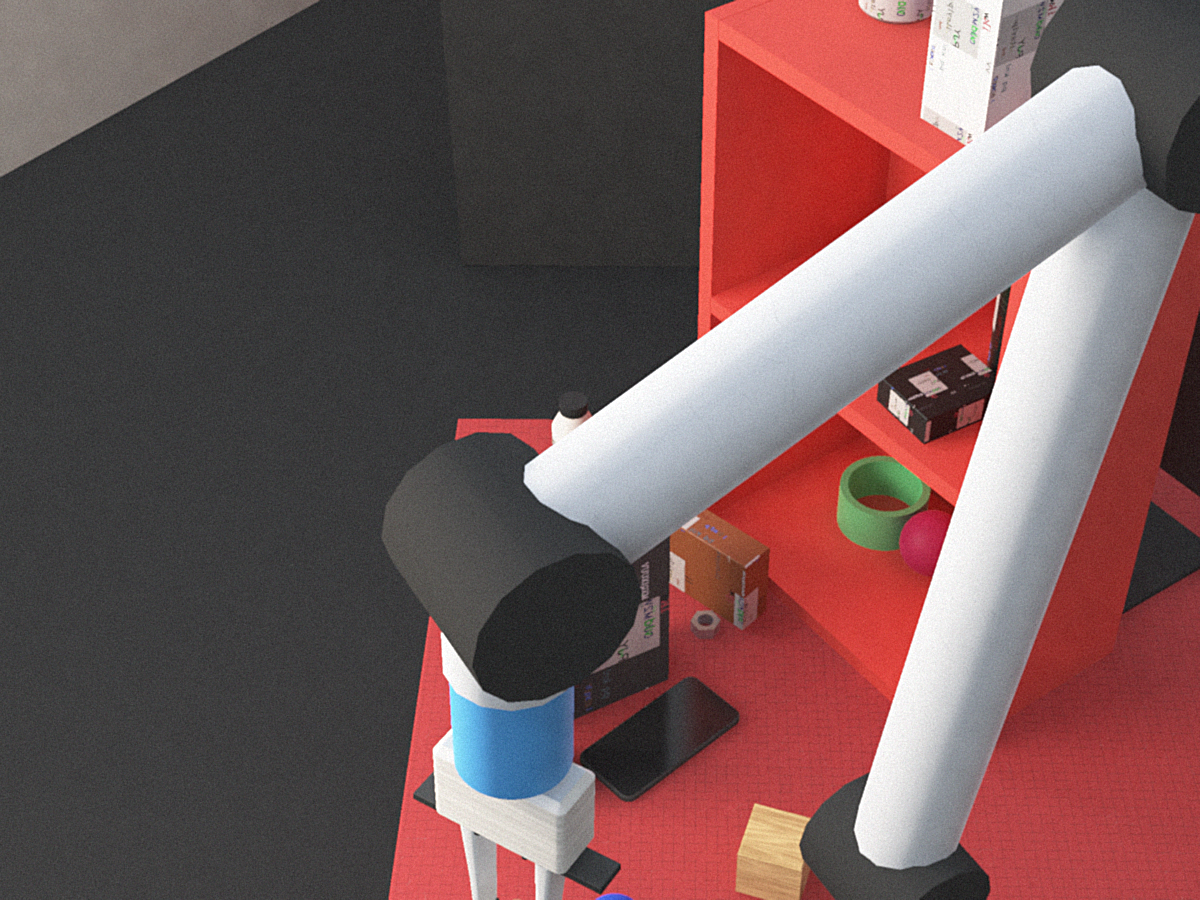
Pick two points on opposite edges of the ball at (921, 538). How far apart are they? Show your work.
Real span ≈ 6.1 cm
Opposite edges: (912, 569), (931, 510)
Apparent span = sqrt((931 - 912)^2 + (569 - 510)^2) = 62 px
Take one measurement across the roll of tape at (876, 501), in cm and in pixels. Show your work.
Real span ≈ 8.5 cm
Opposite edges: (841, 476), (905, 523)
Apparent span = sqrt((905 - 841)^2 + (523 - 476)^2) = 79 px
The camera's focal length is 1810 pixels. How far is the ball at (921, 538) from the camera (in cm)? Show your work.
Depth = focal length * real span / apparent span = 1810 * 6.1 / 62 = 178.1 cm
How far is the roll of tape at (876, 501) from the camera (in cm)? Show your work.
Depth = focal length * real span / apparent span = 1810 * 8.5 / 79 = 194.7 cm
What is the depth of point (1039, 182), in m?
0.935
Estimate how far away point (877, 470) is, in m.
1.895
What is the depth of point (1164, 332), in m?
1.479
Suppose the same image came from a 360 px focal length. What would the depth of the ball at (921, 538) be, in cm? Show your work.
Depth = focal length * real span / apparent span = 360 * 6.1 / 62 = 35.4 cm
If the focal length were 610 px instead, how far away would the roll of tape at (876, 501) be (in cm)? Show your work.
Depth = focal length * real span / apparent span = 610 * 8.5 / 79 = 65.6 cm
